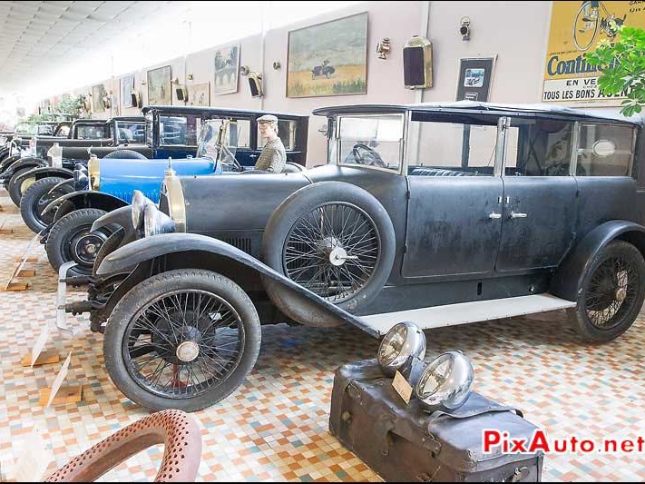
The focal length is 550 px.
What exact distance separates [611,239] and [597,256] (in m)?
0.17

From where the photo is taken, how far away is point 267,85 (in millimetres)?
8106

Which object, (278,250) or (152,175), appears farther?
(152,175)

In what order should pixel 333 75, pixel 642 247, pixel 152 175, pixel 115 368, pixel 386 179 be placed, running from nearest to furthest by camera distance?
1. pixel 115 368
2. pixel 386 179
3. pixel 642 247
4. pixel 152 175
5. pixel 333 75

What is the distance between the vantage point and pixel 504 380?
292cm

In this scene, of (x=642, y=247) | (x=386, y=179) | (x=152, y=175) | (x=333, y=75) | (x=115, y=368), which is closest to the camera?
(x=115, y=368)

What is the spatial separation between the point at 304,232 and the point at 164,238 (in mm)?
698

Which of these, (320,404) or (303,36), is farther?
(303,36)

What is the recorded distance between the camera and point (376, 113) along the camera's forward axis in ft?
10.4

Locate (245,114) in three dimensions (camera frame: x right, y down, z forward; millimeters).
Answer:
(-881, -1454, 6278)

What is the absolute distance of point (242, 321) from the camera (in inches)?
98.8

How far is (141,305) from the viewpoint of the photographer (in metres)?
2.38

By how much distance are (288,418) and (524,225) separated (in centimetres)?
186

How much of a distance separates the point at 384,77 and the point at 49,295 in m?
4.10

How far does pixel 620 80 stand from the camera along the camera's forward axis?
181cm

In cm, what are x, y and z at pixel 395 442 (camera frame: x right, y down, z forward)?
(26, 72, 195)

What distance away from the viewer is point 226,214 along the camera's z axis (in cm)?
288

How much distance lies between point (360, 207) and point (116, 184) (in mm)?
3196

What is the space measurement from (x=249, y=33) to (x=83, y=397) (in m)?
5.35

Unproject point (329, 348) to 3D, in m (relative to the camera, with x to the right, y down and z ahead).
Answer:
(0.04, 0.64, 3.31)

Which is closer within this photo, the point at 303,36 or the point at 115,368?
the point at 115,368

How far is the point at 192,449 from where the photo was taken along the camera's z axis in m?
1.11

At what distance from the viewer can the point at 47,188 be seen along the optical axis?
6.31 meters
